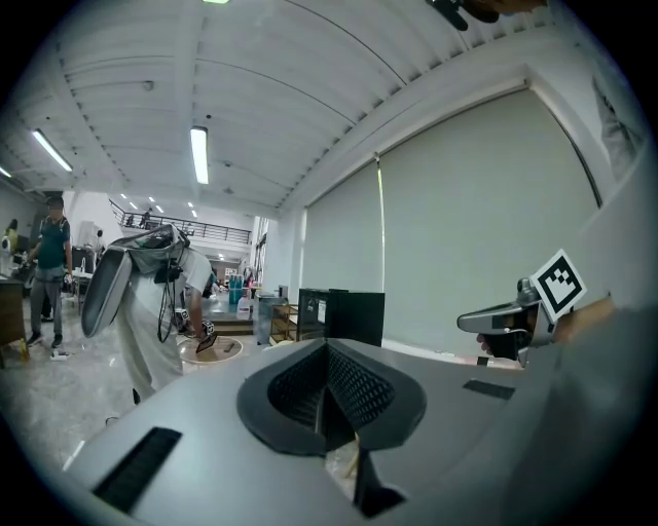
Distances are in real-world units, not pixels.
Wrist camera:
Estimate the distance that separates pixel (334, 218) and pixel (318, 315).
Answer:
~168.9 centimeters
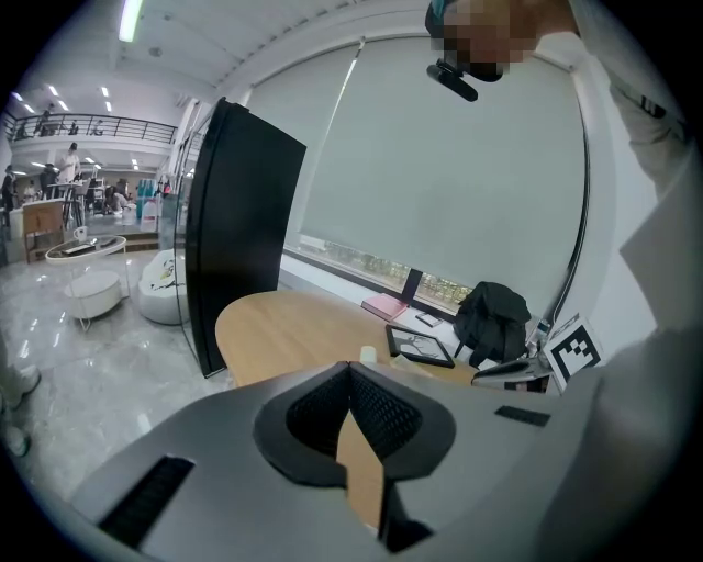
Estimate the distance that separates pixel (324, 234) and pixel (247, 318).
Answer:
~79.1 centimeters
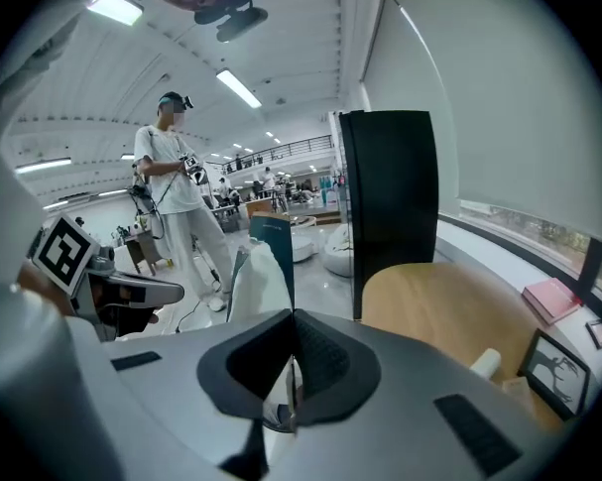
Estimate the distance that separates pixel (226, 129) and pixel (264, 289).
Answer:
~472.4 centimeters
